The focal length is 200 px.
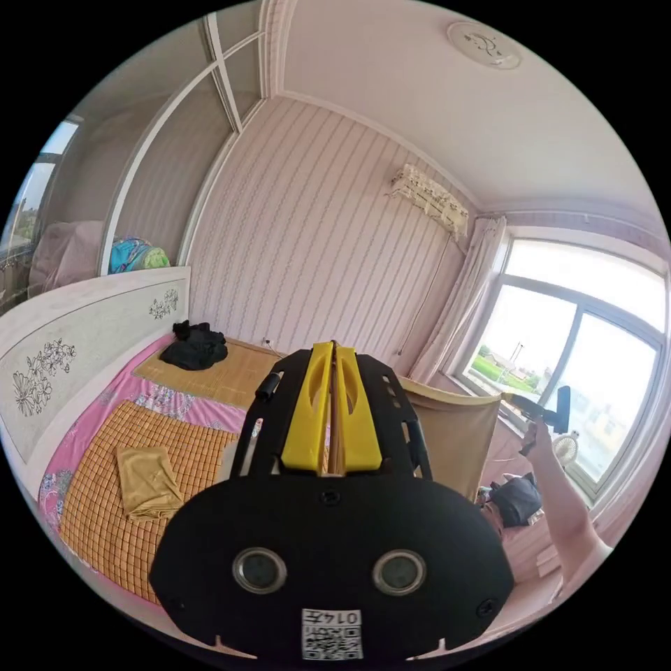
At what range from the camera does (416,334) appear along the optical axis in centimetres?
218.1

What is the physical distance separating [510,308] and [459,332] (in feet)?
2.204

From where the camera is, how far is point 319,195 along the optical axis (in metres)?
1.473

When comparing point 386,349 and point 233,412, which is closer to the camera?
point 233,412

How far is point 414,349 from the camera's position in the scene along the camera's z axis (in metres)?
2.242

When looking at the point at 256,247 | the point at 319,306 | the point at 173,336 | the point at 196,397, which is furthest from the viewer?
the point at 319,306

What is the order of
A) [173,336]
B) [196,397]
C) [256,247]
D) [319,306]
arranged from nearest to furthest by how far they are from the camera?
[196,397] → [173,336] → [256,247] → [319,306]

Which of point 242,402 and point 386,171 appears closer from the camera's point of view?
point 242,402

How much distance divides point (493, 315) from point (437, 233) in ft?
3.662

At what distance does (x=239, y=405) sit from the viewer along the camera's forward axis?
101.1cm

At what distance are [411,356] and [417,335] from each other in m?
0.267

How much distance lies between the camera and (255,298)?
1673 millimetres

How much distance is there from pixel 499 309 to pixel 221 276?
9.458 feet

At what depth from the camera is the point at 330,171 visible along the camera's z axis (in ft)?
4.591

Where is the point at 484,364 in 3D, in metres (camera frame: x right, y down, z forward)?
(1.607, 0.264, 1.829)

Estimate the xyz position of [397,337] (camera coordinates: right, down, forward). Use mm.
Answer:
(649, -30, 2144)

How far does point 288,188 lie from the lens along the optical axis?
138.8cm

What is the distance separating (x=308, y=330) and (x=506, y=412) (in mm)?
2057

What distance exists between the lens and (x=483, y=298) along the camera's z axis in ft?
5.940

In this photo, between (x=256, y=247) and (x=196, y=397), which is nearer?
(x=196, y=397)

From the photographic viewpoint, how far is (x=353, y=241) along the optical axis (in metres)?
1.692

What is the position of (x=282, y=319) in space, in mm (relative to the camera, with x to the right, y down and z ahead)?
(-533, -196, 1801)

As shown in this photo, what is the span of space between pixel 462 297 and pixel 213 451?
2.443 m
